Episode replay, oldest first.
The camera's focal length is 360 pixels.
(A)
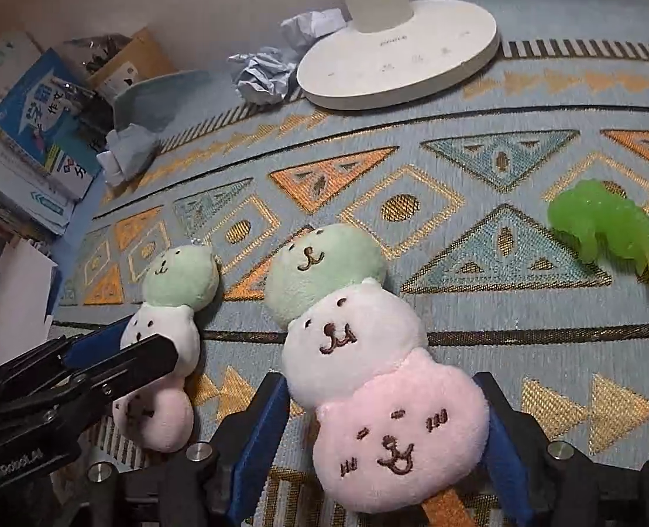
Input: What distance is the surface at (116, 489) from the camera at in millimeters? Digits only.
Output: 62
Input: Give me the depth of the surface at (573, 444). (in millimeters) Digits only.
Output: 89
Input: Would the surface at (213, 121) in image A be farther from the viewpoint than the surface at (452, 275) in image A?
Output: yes
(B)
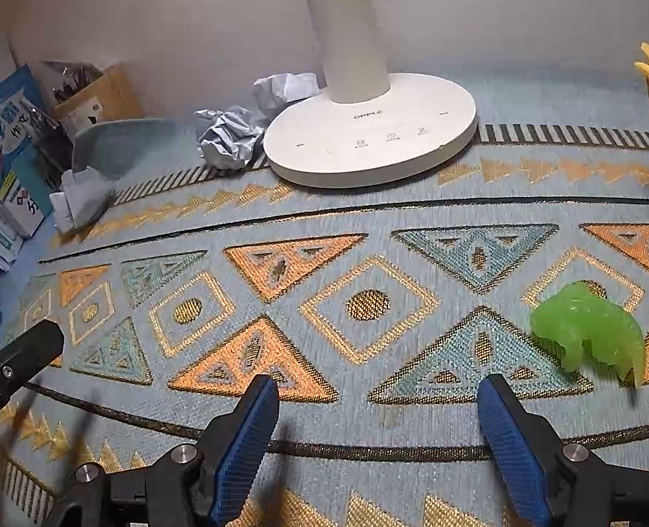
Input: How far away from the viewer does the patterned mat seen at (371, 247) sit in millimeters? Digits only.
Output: 183
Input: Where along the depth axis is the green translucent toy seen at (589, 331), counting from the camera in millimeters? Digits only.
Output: 101
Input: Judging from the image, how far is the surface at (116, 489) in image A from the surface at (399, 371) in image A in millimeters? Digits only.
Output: 85
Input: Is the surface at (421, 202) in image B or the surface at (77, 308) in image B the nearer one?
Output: surface at (421, 202) in image B
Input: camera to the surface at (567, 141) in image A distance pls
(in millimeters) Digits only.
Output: 146
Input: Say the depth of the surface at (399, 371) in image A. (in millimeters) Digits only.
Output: 101
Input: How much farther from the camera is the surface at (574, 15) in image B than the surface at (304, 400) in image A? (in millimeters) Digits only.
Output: 102
